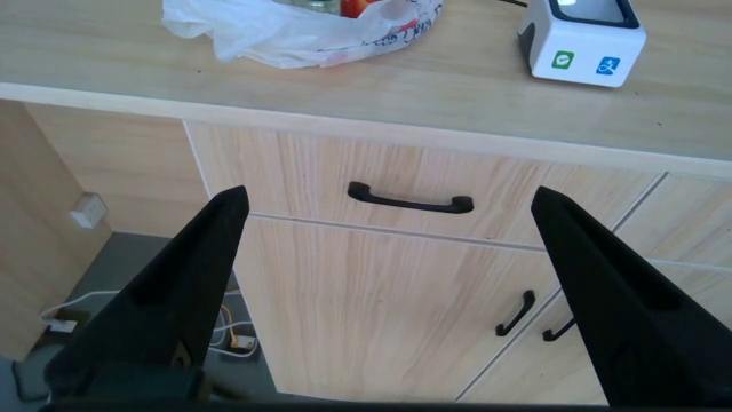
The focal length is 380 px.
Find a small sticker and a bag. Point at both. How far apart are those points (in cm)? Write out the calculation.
Small sticker: pixel (565, 56), depth ≈ 36.8 cm
Bag: pixel (288, 36), depth ≈ 33.1 cm
Difference across the image ≈ 25.9 cm
Depth difference = 36.8 - 33.1 = 3.7 cm
Total distance = √(difference across the image² + depth difference²) = √(25.9² + 3.7²) = 26.2 cm
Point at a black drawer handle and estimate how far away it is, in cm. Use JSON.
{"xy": [501, 330], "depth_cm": 56.1}
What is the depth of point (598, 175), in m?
0.336
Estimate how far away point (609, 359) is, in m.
0.092
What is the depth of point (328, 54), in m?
0.358
